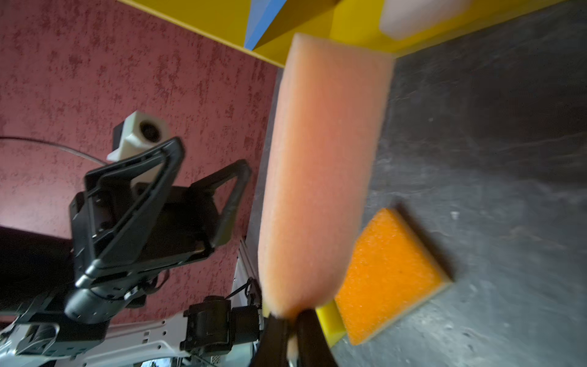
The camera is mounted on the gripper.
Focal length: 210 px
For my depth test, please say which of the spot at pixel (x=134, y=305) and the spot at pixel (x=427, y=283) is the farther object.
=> The spot at pixel (x=134, y=305)
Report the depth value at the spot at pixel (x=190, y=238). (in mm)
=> Approx. 182 mm
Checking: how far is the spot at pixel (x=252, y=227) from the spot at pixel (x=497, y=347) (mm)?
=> Approx. 557 mm
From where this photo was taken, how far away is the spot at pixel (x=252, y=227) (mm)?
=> Approx. 628 mm
